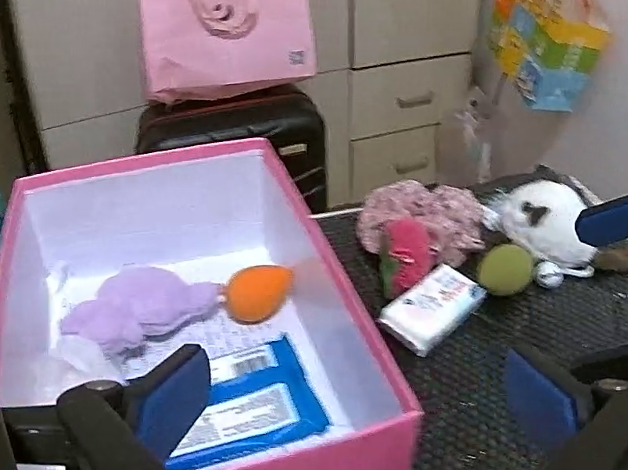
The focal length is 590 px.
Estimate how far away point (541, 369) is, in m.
0.127
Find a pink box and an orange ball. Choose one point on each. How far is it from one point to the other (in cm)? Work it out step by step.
Pink box: at (202, 210), depth ≈ 47.3 cm
Orange ball: at (255, 290), depth ≈ 42.5 cm
Difference in the image plane ≈ 7.9 cm
Depth difference = 47.3 - 42.5 = 4.8 cm
Total distance = sqrt(difference in the image plane^2 + depth difference^2) = sqrt(7.9^2 + 4.8^2) = 9.2 cm
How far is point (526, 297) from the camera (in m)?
0.472
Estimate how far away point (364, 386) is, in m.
0.306
